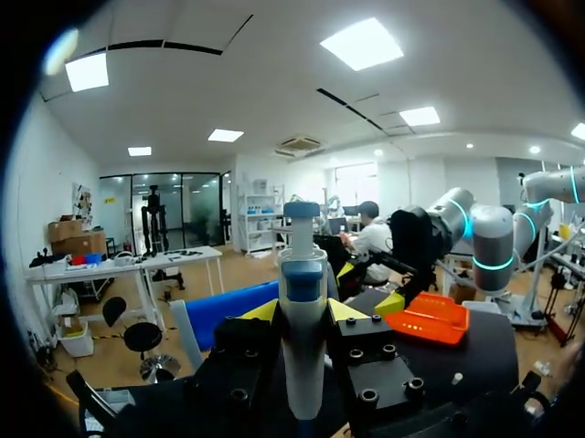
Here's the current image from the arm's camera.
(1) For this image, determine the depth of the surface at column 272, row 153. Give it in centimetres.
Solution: 477 centimetres
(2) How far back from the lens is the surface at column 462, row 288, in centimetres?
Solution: 157 centimetres
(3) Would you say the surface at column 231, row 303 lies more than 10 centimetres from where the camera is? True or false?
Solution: true
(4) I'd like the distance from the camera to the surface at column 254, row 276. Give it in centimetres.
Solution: 313 centimetres
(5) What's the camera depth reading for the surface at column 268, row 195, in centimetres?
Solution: 487 centimetres
